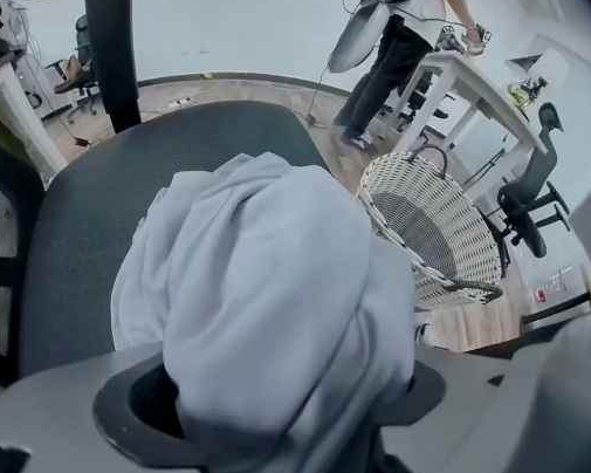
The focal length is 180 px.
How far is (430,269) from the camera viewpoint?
0.233 metres

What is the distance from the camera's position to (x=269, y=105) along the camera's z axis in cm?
22.0

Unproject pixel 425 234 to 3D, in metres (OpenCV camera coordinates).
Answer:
(0.451, -0.011, 0.552)

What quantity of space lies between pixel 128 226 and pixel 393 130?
2.274 m

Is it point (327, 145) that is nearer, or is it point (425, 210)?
point (425, 210)

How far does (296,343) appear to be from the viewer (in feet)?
0.214

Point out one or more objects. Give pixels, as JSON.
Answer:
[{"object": "pale grey garment", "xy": [275, 286]}]

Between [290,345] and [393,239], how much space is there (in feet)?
0.820

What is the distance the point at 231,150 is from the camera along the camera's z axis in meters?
0.173

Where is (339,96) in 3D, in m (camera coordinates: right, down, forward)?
(0.569, -1.694, 1.846)

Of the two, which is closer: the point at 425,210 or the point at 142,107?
the point at 425,210

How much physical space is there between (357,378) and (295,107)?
1.762m

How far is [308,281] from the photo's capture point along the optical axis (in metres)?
0.076

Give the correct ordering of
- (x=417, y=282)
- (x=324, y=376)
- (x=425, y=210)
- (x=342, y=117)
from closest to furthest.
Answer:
(x=324, y=376) → (x=417, y=282) → (x=425, y=210) → (x=342, y=117)

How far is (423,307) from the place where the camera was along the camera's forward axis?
0.313 meters

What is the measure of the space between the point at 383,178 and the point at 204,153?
1.423ft

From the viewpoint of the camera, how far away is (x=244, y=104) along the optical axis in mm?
207

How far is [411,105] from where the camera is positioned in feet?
5.437
